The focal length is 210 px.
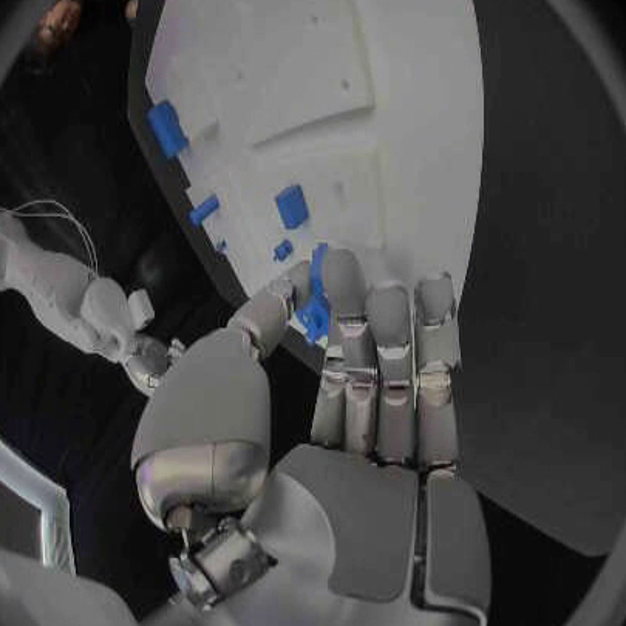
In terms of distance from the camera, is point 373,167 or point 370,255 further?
point 370,255

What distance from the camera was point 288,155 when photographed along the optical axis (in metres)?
0.138

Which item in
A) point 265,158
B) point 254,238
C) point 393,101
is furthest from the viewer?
point 254,238

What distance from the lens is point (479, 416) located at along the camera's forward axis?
16.7cm

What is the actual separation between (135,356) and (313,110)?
0.383 metres

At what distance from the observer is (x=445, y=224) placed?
99 mm

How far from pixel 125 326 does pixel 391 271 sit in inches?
15.19

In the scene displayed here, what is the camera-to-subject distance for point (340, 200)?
12.4 centimetres

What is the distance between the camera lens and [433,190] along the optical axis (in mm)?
93

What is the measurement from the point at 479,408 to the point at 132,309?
491 mm

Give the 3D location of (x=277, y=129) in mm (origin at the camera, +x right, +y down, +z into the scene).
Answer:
(-23, -98, 120)

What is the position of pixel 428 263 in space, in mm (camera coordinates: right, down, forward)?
(72, -25, 119)

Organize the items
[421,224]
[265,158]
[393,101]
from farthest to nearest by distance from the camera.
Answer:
[265,158]
[421,224]
[393,101]

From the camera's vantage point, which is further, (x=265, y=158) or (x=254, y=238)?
(x=254, y=238)

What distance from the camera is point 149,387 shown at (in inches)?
10.63

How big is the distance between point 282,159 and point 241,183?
80mm

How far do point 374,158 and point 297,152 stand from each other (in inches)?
2.38

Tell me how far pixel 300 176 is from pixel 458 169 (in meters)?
0.097

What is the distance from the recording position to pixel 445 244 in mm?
105

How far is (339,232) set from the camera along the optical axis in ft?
0.463

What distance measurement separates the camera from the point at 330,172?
0.117m

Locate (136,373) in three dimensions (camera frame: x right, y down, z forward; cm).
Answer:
(-29.2, 7.7, 27.0)

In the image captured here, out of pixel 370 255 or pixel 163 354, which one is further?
pixel 163 354
